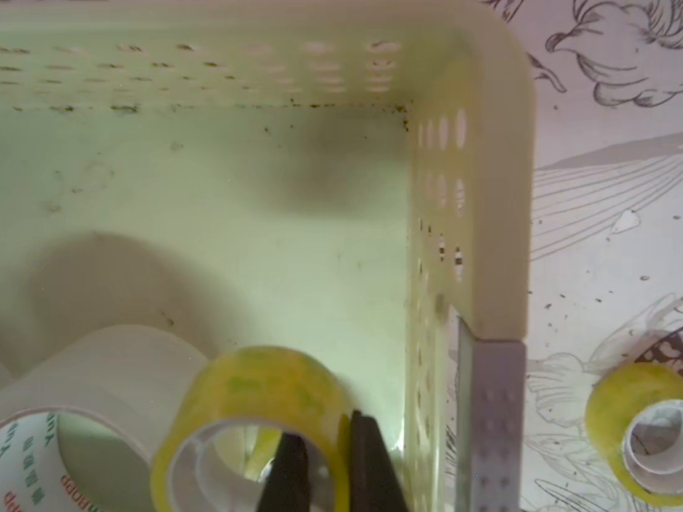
> depth of the point at [114, 186]
Measure in m.
Around 0.171 m
> Farther one, the point at [557, 403] or the point at [614, 152]?
The point at [557, 403]
> distance the point at [614, 152] and the point at [114, 186]
Measure in m.
Around 0.201 m
> Which lies at the greater depth: the point at [554, 485] or the point at [675, 233]?
The point at [554, 485]
